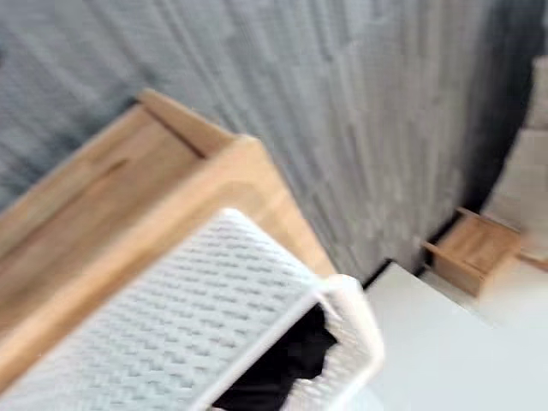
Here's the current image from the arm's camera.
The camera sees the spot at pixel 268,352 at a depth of 0.118 metres.
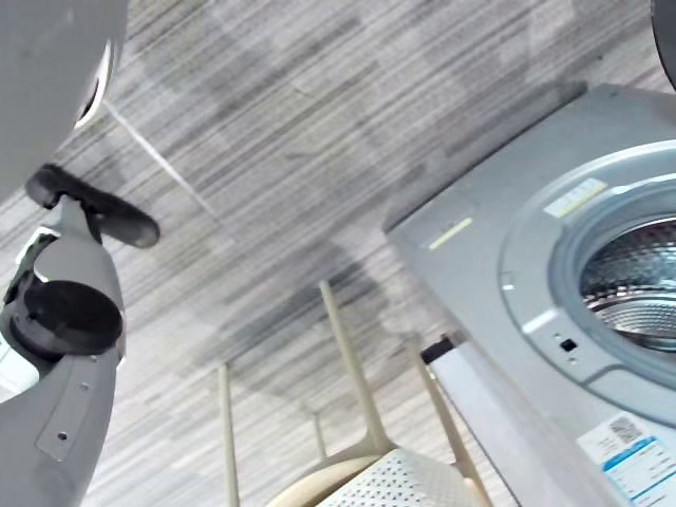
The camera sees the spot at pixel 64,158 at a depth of 0.584 metres.
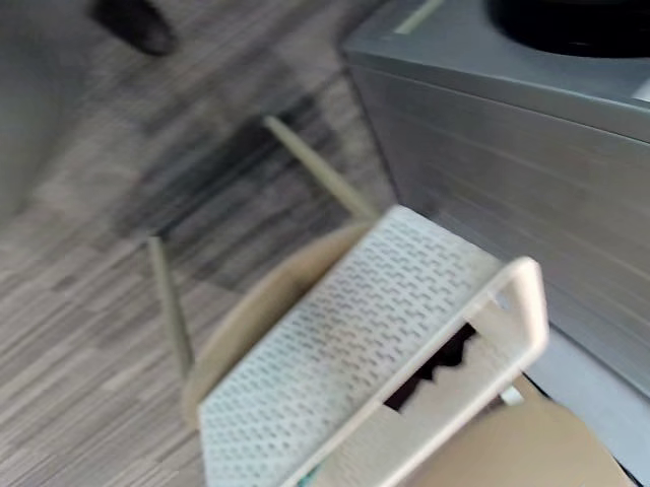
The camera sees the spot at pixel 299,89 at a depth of 0.699 metres.
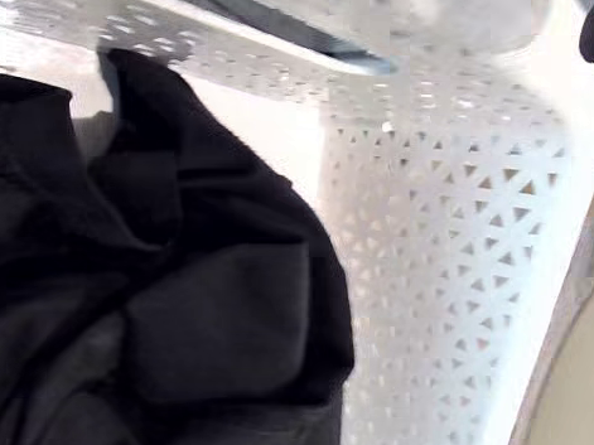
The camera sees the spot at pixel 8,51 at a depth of 0.141 metres.
